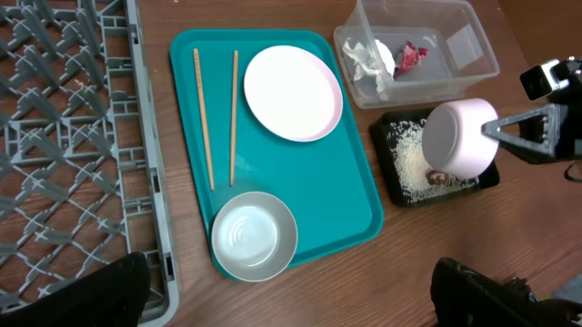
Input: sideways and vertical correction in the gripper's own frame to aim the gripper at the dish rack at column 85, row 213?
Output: 250 millimeters to the left and 139 millimeters down
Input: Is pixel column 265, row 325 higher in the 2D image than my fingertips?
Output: no
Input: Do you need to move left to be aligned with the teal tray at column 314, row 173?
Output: no
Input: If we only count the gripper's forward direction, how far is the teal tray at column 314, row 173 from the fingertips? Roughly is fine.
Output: 383 millimeters
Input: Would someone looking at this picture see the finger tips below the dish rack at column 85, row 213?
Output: yes
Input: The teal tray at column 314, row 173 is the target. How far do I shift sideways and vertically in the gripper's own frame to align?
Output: 38 millimeters to the right and 169 millimeters down
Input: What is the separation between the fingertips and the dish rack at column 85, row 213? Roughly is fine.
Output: 361 millimeters
